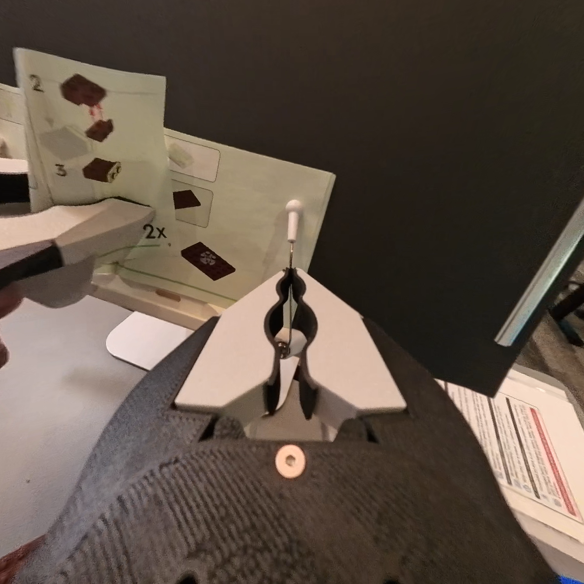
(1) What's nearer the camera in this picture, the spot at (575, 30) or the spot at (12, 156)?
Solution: spot at (575, 30)
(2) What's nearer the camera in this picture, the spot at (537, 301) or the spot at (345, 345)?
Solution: spot at (345, 345)
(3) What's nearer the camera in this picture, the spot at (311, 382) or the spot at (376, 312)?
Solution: spot at (311, 382)
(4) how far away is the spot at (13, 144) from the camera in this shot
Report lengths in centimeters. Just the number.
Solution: 16.5
